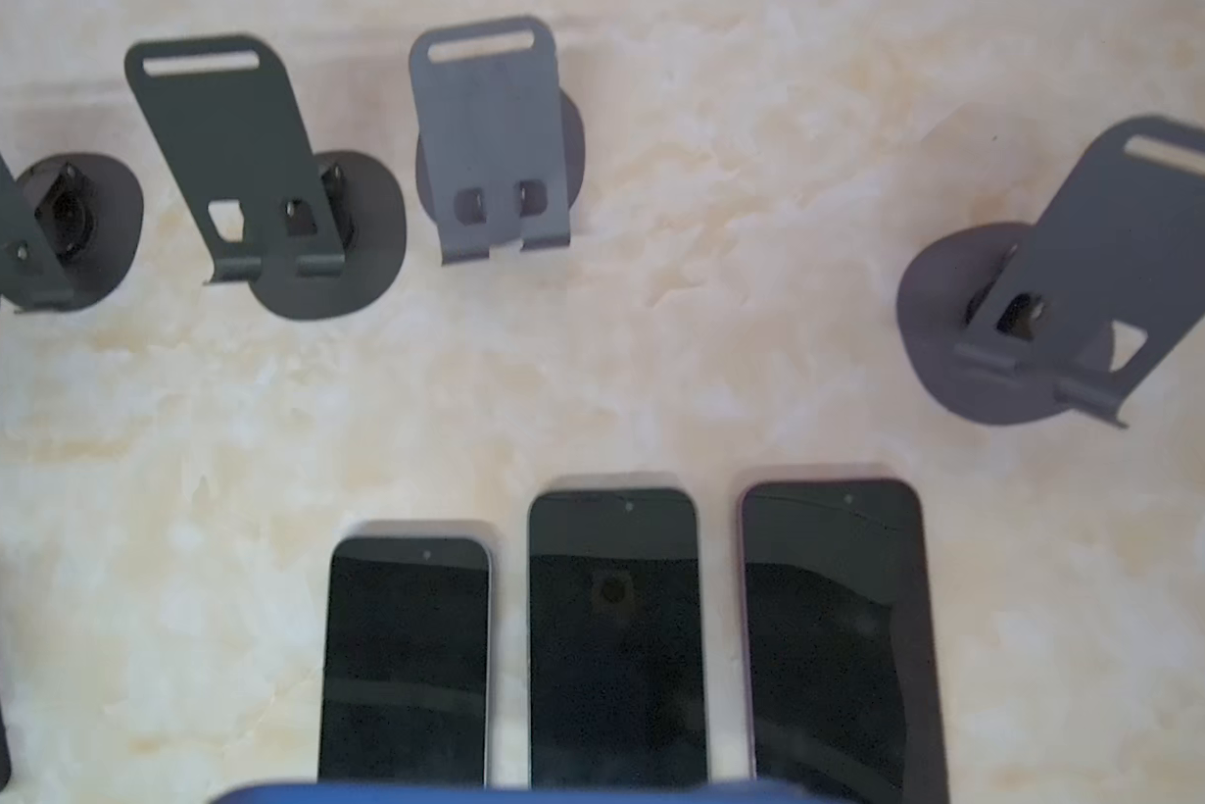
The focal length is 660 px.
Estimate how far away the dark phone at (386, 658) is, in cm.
28.1
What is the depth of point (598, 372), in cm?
29.6
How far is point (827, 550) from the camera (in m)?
0.261
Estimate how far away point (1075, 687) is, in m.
0.253
